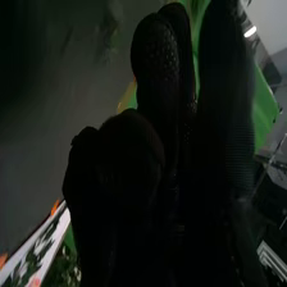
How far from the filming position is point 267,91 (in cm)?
130.0

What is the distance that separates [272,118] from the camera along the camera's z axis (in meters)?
1.327
